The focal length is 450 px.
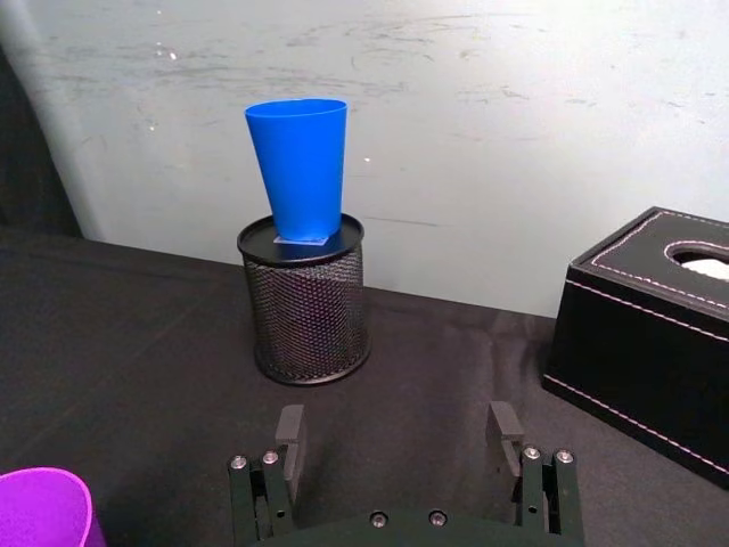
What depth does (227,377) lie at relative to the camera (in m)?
0.322

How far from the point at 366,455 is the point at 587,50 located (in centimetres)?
48.1

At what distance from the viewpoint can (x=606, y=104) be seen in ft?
1.646

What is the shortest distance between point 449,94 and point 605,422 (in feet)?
1.416

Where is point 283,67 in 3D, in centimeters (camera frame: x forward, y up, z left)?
(63.2, 29.2, 11.4)

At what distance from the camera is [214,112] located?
71.4 cm

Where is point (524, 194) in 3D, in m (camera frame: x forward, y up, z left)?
(0.587, 0.105, -0.211)

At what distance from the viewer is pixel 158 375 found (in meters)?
0.326

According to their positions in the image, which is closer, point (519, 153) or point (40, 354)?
point (40, 354)

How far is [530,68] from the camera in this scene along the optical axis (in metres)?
0.514

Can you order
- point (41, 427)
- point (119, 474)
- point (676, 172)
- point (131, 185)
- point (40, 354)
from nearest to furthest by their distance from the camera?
point (119, 474)
point (41, 427)
point (40, 354)
point (676, 172)
point (131, 185)

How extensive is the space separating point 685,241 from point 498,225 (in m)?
0.350

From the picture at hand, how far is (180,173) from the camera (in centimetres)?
80.7

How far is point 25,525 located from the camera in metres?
0.170

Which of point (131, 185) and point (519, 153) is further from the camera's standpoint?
point (131, 185)

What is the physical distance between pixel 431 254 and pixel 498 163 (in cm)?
17.2

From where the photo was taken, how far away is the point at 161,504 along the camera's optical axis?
23.7cm
